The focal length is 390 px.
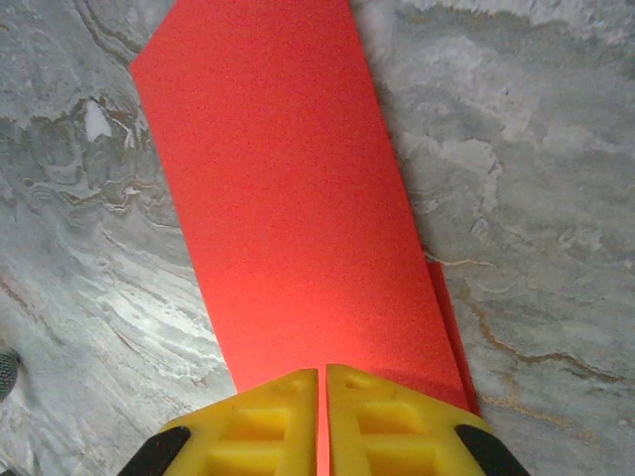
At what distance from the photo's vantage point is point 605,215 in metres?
0.08

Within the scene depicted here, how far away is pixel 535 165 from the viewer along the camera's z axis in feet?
0.27

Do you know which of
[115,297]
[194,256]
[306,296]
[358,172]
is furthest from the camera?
[115,297]

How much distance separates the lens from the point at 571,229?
3.21 inches

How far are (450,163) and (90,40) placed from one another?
0.16 metres

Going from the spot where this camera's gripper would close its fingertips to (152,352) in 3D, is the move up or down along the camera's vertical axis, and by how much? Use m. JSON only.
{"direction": "down", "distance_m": 0.022}

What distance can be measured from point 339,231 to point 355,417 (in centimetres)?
5.4

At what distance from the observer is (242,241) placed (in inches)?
5.26

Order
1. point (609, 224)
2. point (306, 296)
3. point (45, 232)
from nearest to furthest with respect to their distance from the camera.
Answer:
point (609, 224)
point (306, 296)
point (45, 232)

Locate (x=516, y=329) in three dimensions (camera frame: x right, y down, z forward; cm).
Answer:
(4.8, 2.2, 9.3)

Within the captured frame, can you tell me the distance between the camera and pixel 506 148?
0.280 feet

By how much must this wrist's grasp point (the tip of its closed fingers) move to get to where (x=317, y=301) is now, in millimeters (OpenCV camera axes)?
(-1, -15, 29)

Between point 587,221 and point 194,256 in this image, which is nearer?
point 587,221

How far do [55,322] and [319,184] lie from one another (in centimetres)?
24.3

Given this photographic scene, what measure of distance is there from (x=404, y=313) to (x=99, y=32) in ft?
0.54

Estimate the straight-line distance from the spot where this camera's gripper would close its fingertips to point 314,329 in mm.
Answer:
33

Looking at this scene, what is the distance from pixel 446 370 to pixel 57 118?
0.21 m

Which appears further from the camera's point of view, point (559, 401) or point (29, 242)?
point (29, 242)

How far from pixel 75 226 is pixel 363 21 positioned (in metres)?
0.19

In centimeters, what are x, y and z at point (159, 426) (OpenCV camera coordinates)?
(-8.6, 10.2, 20.8)

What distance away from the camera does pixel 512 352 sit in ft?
0.31

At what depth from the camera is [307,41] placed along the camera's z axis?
103mm

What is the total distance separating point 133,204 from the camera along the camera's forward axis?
0.17 m

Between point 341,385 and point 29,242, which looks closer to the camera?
point 341,385

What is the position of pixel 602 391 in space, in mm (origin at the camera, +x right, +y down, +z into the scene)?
(63, 34, 85)

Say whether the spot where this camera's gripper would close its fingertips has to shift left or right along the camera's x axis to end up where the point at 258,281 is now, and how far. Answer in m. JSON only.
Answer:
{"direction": "left", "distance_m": 0.022}

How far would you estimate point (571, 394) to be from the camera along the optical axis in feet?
0.29
